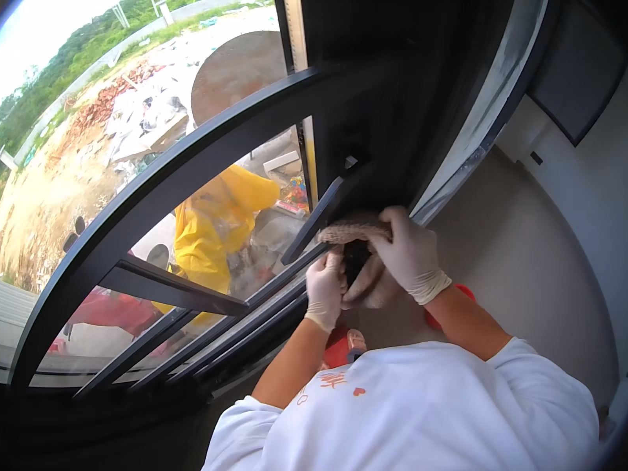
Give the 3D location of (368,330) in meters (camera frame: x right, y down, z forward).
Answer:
(0.456, 0.777, 1.846)

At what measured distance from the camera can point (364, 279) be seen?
47.1 cm

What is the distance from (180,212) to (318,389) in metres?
0.997

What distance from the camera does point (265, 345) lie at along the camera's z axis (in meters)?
0.641

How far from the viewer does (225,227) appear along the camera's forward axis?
104.1 centimetres

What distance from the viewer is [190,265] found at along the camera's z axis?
2.785 ft

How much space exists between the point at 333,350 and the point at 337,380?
984 mm

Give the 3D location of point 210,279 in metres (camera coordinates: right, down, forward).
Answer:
(-0.402, 0.171, 0.872)

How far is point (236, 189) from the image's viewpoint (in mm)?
1114

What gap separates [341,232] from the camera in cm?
32.8

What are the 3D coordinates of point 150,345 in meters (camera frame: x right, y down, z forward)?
(-0.168, 0.115, 0.188)

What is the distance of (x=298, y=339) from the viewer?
1.115 feet

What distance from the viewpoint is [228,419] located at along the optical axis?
0.253 m

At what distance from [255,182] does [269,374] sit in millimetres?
1007

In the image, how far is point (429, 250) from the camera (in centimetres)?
29.5
